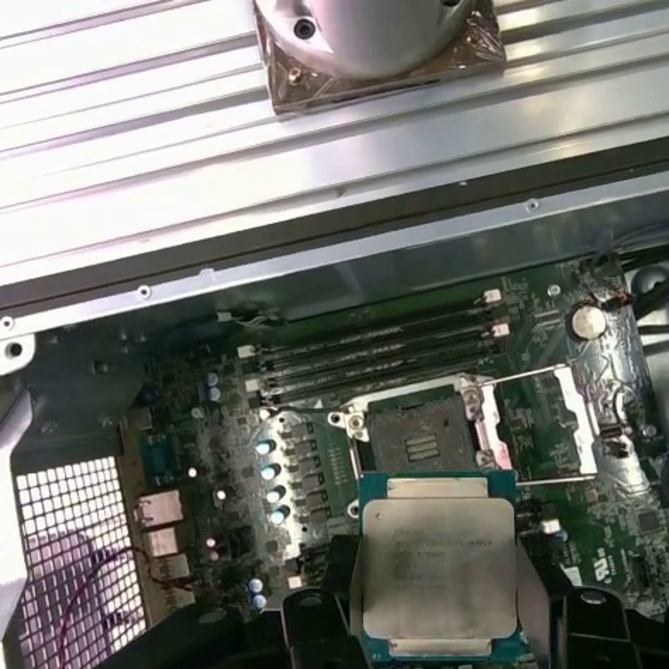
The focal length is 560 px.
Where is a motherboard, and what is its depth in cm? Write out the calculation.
Pixel: (513, 372)
Edge pixels: (138, 512), (658, 431)
Size in the image = sqrt((658 - 138)^2 + (512 - 431)^2) = 526 px
Real size ≈ 30.1 cm
Depth = focal length * real size / size in the image = 560 * 30.1 / 526 = 32.0 cm
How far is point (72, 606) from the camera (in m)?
0.241
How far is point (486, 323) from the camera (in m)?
0.332
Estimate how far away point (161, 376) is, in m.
0.341
